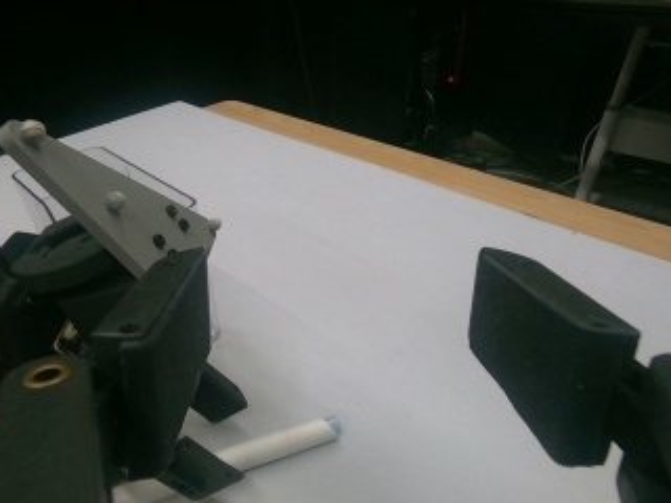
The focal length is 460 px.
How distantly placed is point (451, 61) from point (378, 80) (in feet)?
2.12

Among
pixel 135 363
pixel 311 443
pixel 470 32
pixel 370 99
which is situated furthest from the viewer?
pixel 470 32

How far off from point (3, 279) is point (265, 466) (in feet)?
0.50

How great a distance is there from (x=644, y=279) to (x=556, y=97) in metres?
1.72

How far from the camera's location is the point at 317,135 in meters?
0.65

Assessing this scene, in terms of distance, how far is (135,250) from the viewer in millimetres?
148

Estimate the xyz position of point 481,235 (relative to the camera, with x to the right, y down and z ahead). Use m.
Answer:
(0.124, -0.014, 0.405)

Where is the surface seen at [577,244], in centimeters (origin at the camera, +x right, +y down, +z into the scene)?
(20.0, -0.6, 39.7)

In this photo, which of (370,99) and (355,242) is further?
(370,99)

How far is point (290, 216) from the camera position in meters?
0.43

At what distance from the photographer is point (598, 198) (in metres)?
1.84

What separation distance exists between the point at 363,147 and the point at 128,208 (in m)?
0.48

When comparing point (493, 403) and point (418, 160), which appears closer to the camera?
point (493, 403)

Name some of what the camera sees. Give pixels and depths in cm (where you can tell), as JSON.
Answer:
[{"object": "pen", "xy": [290, 441], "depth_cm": 22.9}, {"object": "clear box", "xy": [152, 179]}]

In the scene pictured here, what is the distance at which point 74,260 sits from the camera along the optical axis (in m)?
0.14

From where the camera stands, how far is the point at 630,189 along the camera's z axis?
192.0 cm

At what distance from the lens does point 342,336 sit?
30.6 cm

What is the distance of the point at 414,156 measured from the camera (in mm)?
590
